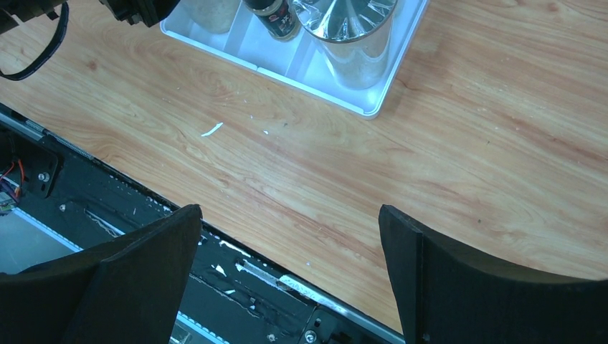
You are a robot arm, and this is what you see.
If the jaws kept going straight ahead, would they pass within 4.7 cm of the white tray located at (290, 61)? Answer yes or no.
=> No
fingertips to the white tray located at (290, 61), forward component along the tool axis only in centimeters?
=> 24.3 cm
